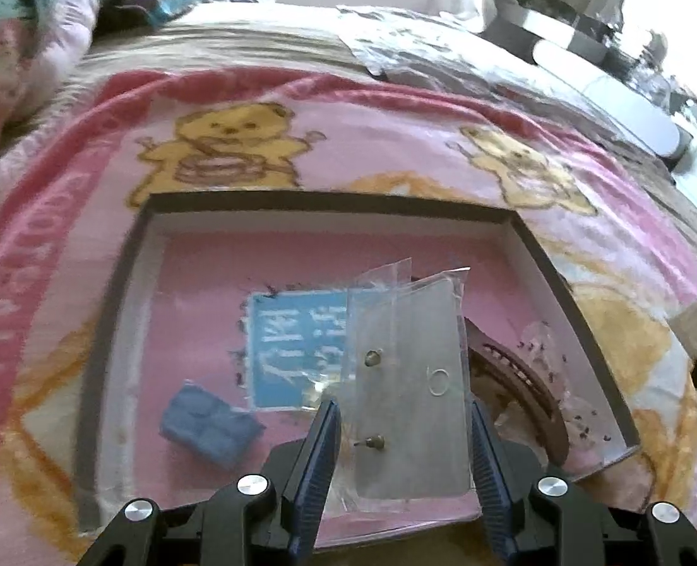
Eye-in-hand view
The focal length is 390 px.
**How much distance separates the camera from the pink floor @ column 331, row 259? (Unit: cm)**
28.2 centimetres.

**Please estimate how far the blue rectangular card @ column 294, row 352 lies from the pink floor @ column 331, row 259. (Unit: cm)**
8.4 centimetres.

**Give me the range from the camera to the blue rectangular card @ column 294, row 352. (Unit: cm)**
22.3 centimetres.

**What's the as-the-crow-flies distance from the earring bag @ column 408, row 371 to the surface at column 552, row 395? (Unit: cm)**
13.2 centimetres.

**Report the depth value at the box @ column 559, row 289. (Unit: cm)**
26.0 centimetres.

**Please compute the straight-line distance between the box @ column 559, row 289 and the surface at column 482, row 446. (Unit: cm)**
21.3 centimetres.

**The surface at column 252, row 107 and the surface at column 496, row 134: how much farther off is the second one? (Unit: cm)**
8.8 centimetres.

**Looking at this photo, what's the depth of the surface at column 208, row 448? (Unit: cm)**
15.7 centimetres.

